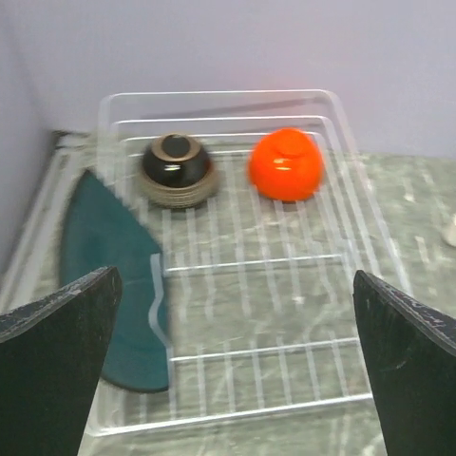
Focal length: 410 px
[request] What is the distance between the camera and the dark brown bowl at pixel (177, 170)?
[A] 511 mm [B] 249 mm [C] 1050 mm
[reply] A
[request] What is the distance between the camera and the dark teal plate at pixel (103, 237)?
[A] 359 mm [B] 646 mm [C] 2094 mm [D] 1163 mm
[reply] A
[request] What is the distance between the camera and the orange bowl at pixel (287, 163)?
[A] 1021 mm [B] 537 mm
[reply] B
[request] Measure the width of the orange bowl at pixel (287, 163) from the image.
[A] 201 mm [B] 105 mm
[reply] B
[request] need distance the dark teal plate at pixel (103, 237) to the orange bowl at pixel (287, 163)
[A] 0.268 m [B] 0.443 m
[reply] A
